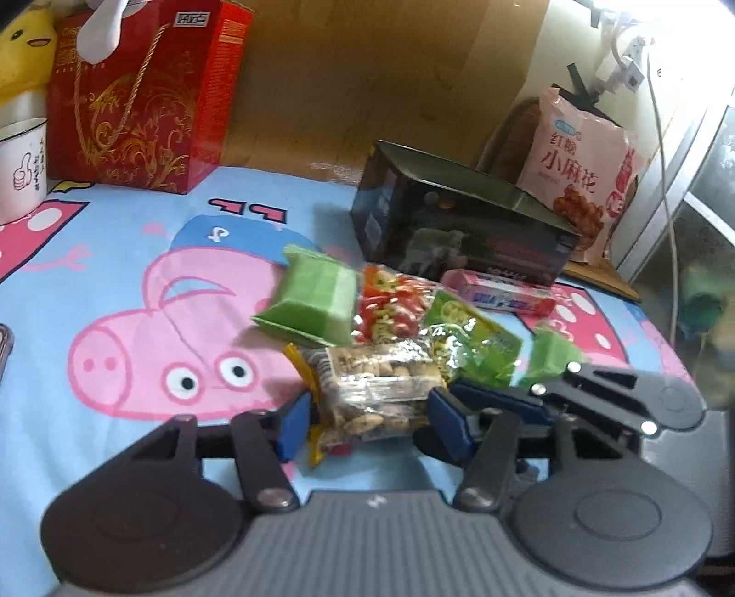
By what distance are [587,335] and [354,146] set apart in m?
0.370

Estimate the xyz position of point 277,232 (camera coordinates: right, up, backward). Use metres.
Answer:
(-0.084, 0.070, -0.276)

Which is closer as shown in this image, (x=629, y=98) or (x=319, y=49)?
(x=319, y=49)

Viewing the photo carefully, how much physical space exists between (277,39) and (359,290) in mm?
333

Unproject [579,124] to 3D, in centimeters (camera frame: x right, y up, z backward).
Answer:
(29.7, 27.8, -37.5)

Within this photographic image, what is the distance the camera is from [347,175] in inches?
16.79

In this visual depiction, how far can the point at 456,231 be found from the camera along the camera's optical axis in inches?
10.20

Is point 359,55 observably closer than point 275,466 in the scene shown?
No

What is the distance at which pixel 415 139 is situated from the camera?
0.425m

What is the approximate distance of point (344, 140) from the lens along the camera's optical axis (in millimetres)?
407

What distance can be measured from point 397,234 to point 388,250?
0.016 meters

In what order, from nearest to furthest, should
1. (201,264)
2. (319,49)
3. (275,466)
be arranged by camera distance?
(275,466) → (201,264) → (319,49)

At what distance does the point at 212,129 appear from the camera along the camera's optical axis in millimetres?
291

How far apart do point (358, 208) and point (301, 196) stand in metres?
0.072

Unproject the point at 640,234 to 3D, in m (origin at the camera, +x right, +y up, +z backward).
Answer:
(0.587, 0.178, -0.574)

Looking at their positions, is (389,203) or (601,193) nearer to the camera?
(389,203)

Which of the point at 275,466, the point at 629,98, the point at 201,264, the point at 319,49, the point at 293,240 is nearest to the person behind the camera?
the point at 275,466

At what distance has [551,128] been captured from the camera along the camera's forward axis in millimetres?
381

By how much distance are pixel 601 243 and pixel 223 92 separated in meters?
0.585

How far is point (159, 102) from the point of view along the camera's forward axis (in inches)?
8.66

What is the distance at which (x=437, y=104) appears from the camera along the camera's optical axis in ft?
1.265

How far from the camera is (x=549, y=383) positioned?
0.156 m

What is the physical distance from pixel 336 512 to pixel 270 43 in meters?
0.445
